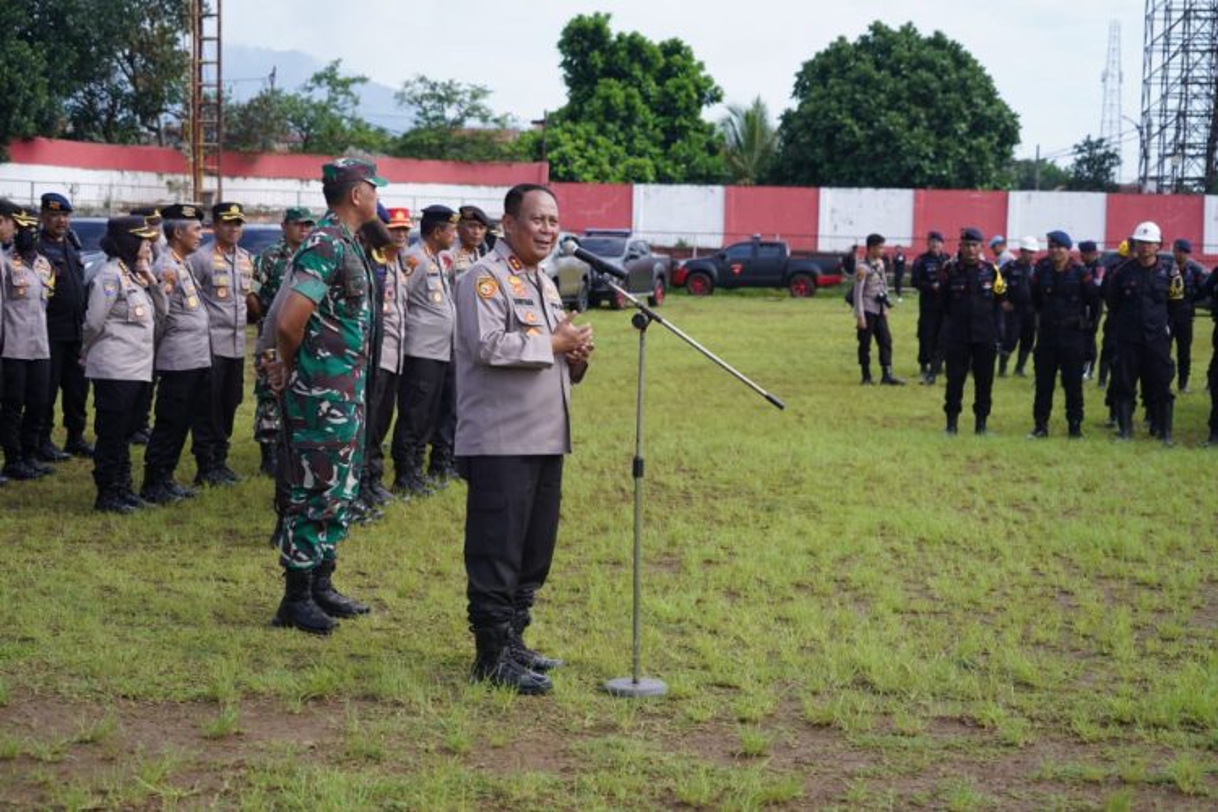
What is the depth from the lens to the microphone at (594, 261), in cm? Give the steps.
Edge pixels: (562, 240), (625, 281)
Real size across the view ≈ 31.5 cm
Size in pixels = √((625 − 562)² + (281 − 240)²) = 75 px
Focal length ≈ 1420 px
Depth = focal length × real size / size in pixels = 1420 × 31.5 / 75 = 596.4 cm
